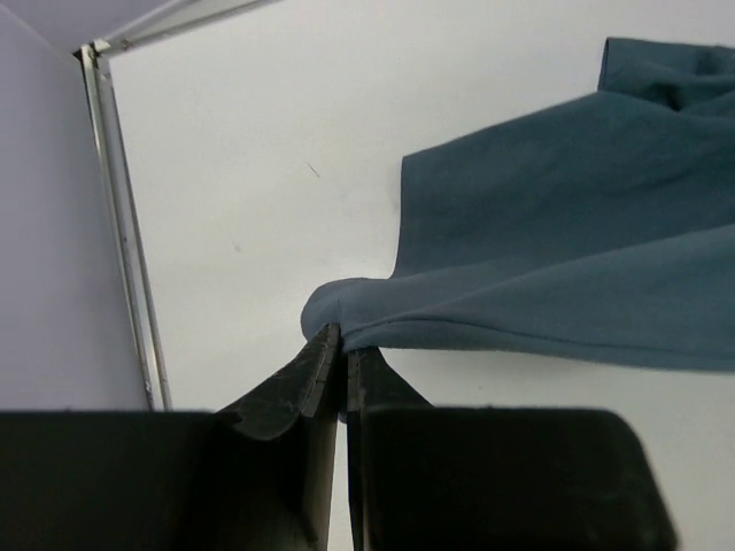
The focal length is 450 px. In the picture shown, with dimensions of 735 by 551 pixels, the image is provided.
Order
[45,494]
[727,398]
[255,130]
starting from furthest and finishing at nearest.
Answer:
[255,130]
[727,398]
[45,494]

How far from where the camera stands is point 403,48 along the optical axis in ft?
1.454

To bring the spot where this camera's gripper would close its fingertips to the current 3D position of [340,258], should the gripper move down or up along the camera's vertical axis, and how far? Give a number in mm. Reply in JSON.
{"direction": "up", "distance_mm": 40}

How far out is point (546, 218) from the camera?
0.400m

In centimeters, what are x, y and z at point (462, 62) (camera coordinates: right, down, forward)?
(9.7, -21.4, 43.3)

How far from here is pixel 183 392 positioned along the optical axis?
44.2cm

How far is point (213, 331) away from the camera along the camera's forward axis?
44.4cm

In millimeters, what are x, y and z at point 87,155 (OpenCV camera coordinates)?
(-318, -148, 514)

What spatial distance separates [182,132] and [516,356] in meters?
0.403

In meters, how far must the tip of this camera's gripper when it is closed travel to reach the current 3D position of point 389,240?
0.284

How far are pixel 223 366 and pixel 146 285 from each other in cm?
12.3

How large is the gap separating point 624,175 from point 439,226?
16.4 centimetres

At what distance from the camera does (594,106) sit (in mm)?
397

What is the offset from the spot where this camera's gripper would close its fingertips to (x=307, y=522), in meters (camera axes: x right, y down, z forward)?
(-0.003, 0.021, -0.078)

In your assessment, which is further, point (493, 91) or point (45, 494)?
point (493, 91)

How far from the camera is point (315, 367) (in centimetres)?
10.2

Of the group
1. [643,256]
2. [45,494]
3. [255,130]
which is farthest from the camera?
[255,130]

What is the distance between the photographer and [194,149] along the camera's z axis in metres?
0.465

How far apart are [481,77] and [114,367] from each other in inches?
18.63

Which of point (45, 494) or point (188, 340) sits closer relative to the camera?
point (45, 494)

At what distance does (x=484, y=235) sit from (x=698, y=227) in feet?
0.580

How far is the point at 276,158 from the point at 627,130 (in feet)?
1.065

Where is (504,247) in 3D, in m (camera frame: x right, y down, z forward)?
(0.127, -0.032, 0.401)

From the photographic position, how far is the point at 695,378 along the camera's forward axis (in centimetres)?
37.7

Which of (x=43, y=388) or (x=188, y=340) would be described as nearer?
(x=43, y=388)

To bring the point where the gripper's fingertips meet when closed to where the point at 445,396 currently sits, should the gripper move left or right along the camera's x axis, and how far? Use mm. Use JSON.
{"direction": "right", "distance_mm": 80}

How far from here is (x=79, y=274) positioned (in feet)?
1.492
